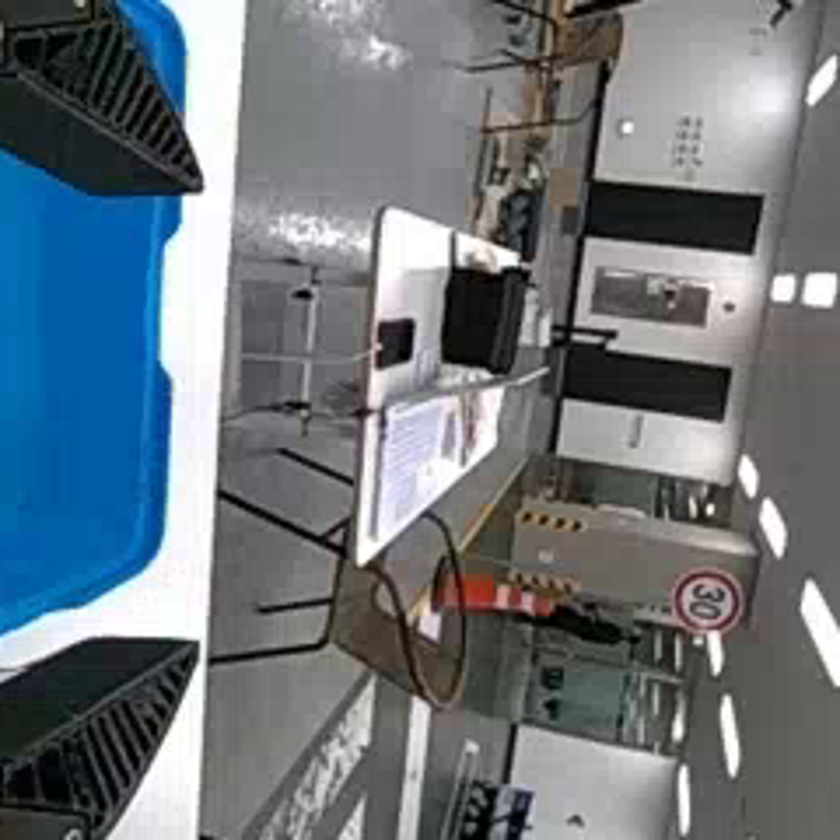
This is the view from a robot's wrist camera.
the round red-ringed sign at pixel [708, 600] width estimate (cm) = 44
